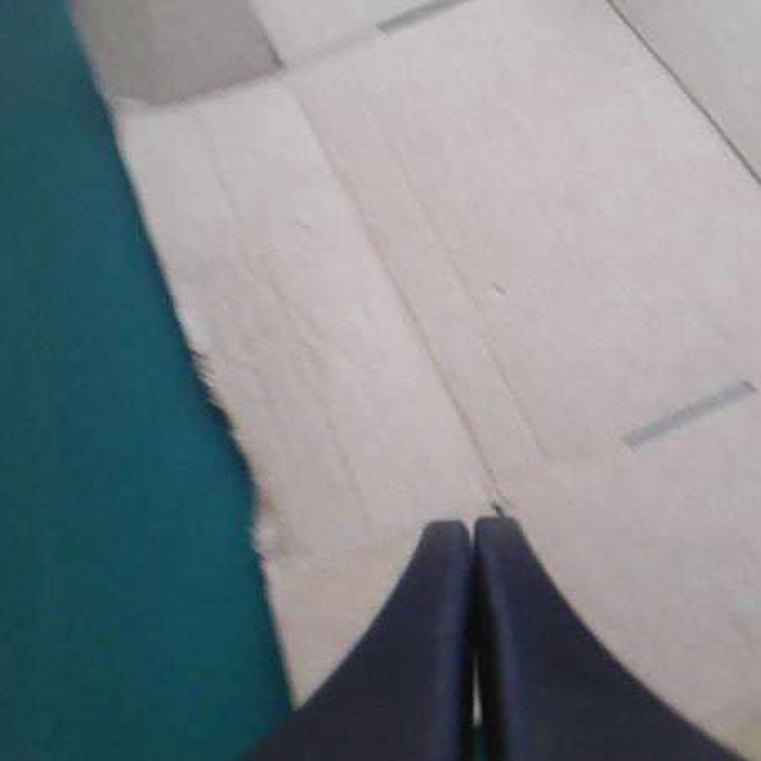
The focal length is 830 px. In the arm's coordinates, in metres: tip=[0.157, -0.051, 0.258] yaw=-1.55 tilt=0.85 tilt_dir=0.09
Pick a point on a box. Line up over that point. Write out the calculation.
Box: pixel (570, 300)
Spot straight below the gripper: (519, 709)
Error right in the image: about 0.034 m
Error up in the image: about 0.170 m
Image right, in the arm's axes = (cos(yaw), sin(yaw)) = (cos(-1.55), sin(-1.55)) = (0.021, -1.000)
Image up, in the arm's axes = (-sin(yaw), cos(yaw)) = (1.000, 0.021)
Move = error right * image right + error up * image up = 0.034 * (0.021, -1.000) + 0.170 * (1.000, 0.021) = (0.171, -0.030) m
Goal = tip + move = (0.157, -0.051) + (0.171, -0.030) = (0.328, -0.081) m
Length of the move = sqrt(0.171^2 + (-0.030)^2) = 0.174 m
Already lined up (within 0.02 m)? 0.174 >= 0.02, so no
